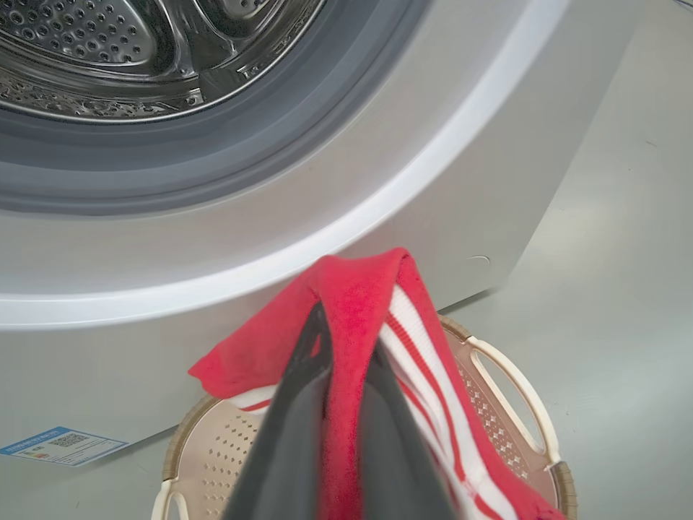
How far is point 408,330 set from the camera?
0.085 metres

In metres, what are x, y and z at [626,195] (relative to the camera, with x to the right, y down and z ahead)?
(0.482, -0.111, 0.593)

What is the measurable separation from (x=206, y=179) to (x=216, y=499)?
0.289m

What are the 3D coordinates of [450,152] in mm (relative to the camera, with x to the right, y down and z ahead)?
(72, -74, 245)

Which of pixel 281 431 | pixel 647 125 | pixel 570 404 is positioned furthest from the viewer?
pixel 647 125

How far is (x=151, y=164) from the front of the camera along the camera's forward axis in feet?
0.633

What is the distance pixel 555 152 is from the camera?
0.297 metres

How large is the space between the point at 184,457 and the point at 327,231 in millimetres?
218

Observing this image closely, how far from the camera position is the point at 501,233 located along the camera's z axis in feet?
1.209

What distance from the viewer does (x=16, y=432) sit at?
277 millimetres

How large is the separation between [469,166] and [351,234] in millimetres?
102

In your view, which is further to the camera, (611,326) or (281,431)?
(611,326)

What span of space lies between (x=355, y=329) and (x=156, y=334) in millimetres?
232

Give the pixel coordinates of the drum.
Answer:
(99, 43)

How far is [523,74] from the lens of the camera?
0.697 ft

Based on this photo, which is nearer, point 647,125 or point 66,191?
point 66,191

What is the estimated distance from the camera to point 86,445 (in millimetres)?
342

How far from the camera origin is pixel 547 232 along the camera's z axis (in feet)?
1.819
